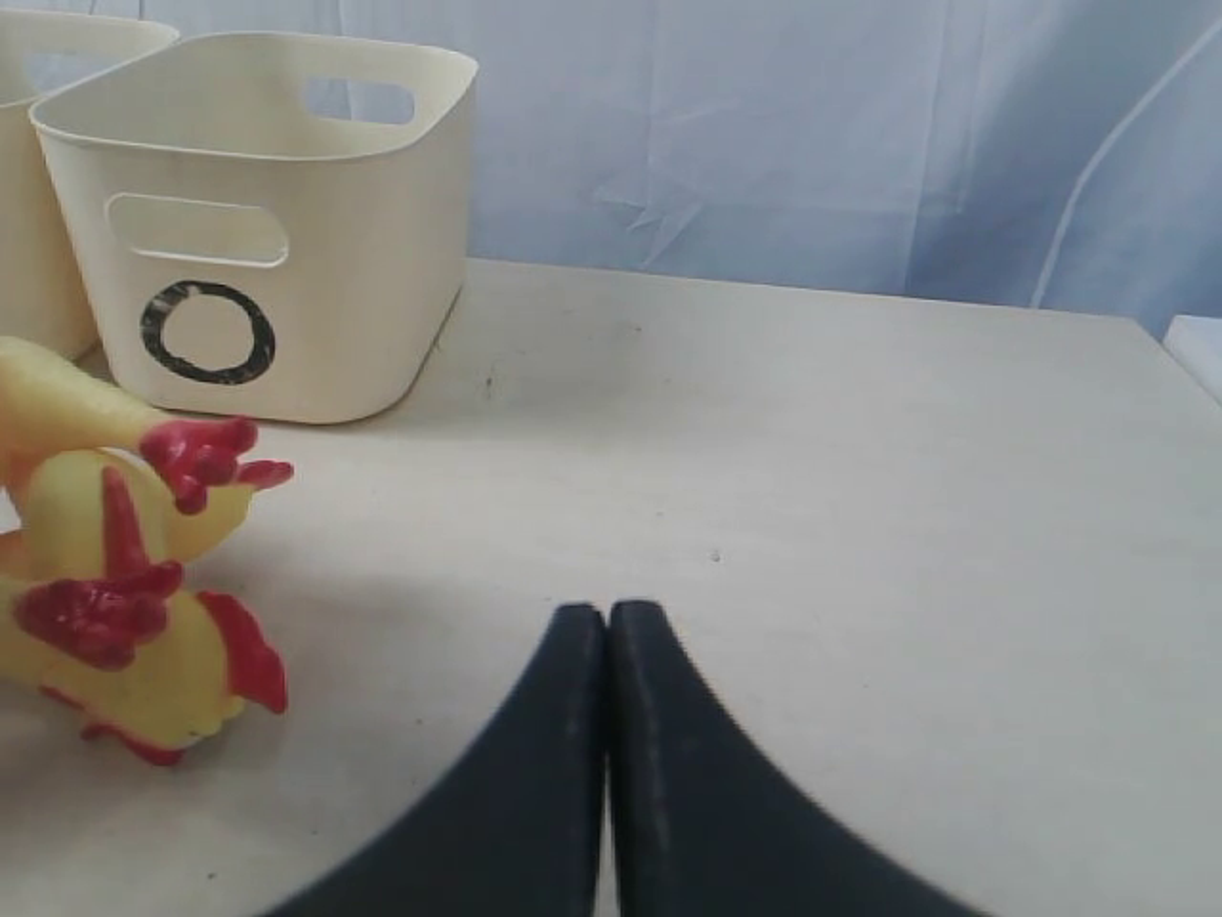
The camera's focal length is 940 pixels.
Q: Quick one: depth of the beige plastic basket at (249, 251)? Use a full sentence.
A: Seen from the camera, the beige plastic basket at (249, 251) lies at a depth of 17.4in.
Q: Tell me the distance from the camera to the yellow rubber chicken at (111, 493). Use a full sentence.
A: The camera is separated from the yellow rubber chicken at (111, 493) by 11.1in.
